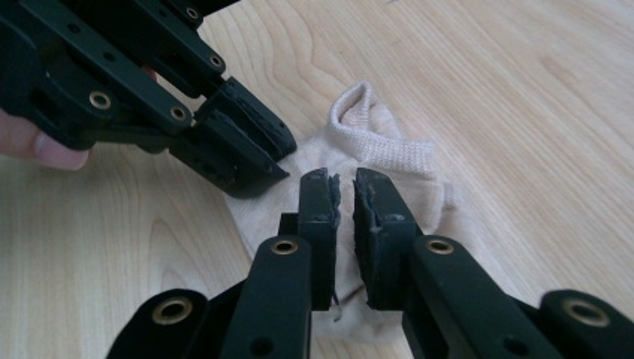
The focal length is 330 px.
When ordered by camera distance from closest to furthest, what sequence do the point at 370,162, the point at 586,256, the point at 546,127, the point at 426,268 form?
the point at 426,268 → the point at 370,162 → the point at 586,256 → the point at 546,127

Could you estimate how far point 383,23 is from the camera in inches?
8.12

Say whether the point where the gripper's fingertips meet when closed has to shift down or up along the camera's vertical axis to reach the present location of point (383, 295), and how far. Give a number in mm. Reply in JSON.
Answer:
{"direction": "down", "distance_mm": 20}

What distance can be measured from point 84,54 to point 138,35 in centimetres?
3.7

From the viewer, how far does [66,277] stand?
0.162 meters

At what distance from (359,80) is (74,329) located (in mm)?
191

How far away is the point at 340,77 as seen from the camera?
192mm

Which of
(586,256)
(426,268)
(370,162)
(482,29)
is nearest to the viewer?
(426,268)

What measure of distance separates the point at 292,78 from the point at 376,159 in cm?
11.2

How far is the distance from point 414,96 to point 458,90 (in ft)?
0.075

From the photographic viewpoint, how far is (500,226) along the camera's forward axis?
139 mm

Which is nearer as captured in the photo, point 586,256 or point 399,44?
point 586,256

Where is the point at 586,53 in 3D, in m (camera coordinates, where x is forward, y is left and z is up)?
(0.172, -0.144, 0.067)

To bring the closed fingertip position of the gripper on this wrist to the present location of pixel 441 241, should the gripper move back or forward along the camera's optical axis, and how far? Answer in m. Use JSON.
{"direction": "back", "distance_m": 0.042}

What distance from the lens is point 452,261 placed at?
2.52 inches

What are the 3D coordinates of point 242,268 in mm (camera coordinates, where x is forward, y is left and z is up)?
(149, 34, -41)

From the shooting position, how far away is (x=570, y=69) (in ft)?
0.554

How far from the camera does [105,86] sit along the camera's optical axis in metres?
0.093

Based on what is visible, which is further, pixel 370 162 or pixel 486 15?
pixel 486 15

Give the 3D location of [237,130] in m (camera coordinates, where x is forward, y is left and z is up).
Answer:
(0.122, 0.030, 0.018)

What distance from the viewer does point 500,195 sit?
145 mm

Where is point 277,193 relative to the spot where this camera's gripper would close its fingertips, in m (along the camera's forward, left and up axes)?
(0.025, 0.025, 0.000)

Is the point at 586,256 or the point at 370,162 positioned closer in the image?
the point at 370,162

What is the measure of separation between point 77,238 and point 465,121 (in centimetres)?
21.2

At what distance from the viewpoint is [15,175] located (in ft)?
0.651

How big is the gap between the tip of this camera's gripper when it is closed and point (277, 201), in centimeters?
3.5

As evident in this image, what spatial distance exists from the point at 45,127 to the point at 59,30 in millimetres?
26
